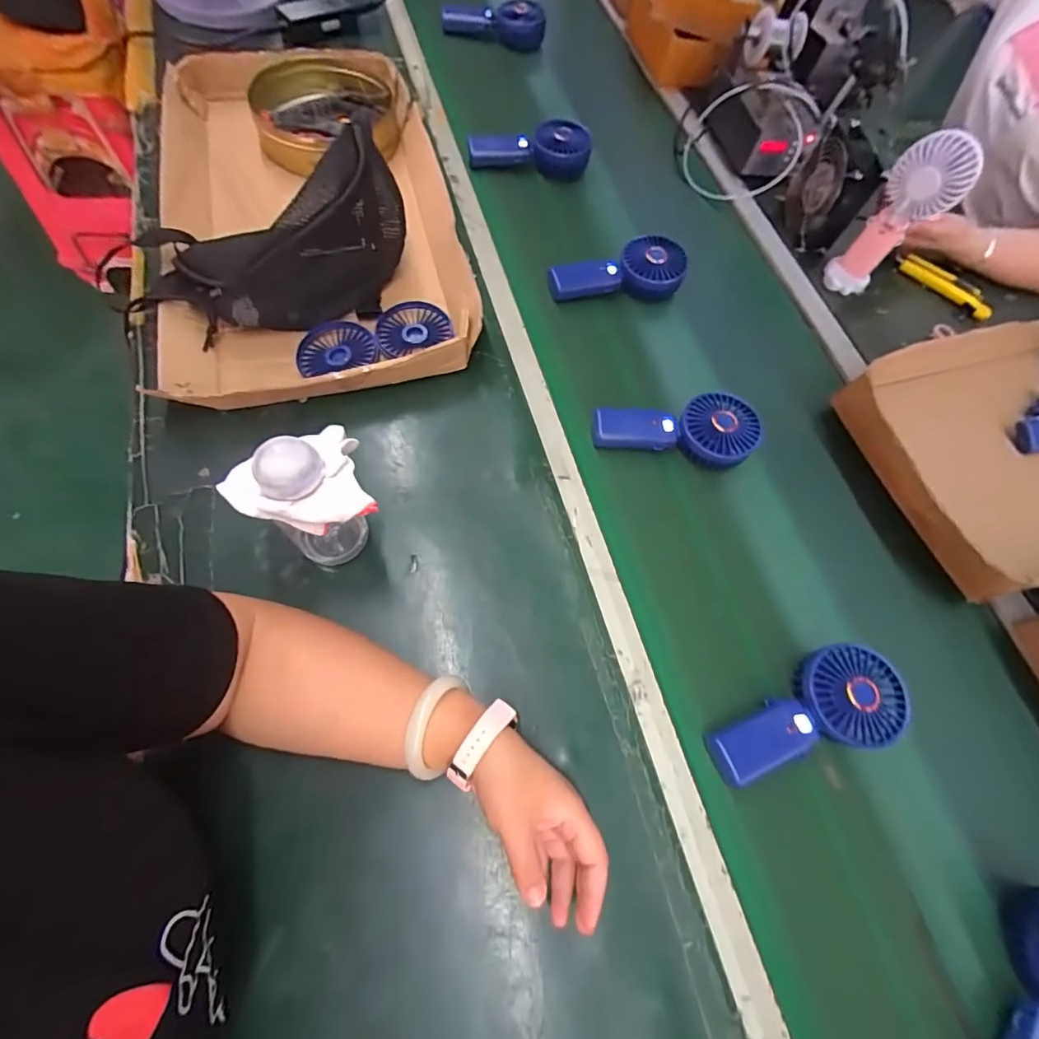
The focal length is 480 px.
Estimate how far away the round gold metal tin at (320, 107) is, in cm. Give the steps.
Edge pixels: (248, 106), (409, 106)
Actual span ≈ 22.5 cm
Apparent span = 409 - 248 = 161 px
Distance = focal length × actual span / apparent span = 480 × 22.5 / 161 = 67.1 cm
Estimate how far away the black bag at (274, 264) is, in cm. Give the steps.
Edge pixels: (127, 311), (389, 167)
Actual span ≈ 32.6 cm
Apparent span = √((389 - 127)² + (311 - 167)²) = 299 px
Distance = focal length × actual span / apparent span = 480 × 32.6 / 299 = 52.3 cm
